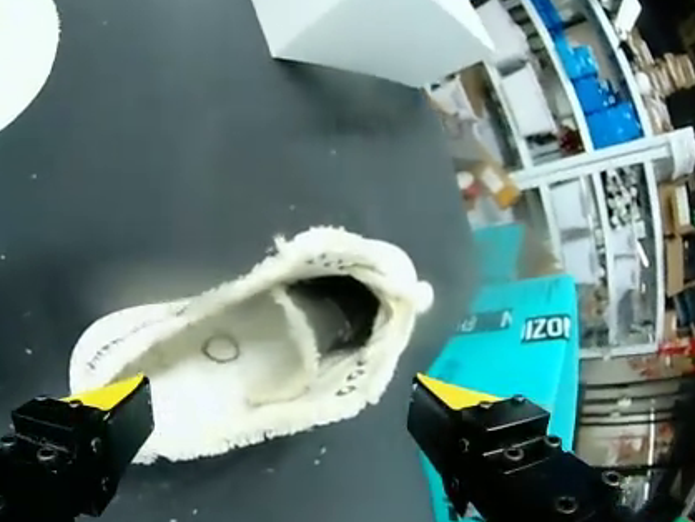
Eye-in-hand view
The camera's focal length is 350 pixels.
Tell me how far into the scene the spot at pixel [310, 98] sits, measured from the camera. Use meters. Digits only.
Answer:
0.305
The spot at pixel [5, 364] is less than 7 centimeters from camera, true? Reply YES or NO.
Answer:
NO
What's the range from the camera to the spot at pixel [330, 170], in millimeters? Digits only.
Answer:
309
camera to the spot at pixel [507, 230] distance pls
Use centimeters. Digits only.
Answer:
163.5
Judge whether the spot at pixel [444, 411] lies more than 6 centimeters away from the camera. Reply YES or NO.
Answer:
YES
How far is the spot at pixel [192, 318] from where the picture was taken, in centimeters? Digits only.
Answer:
14.3
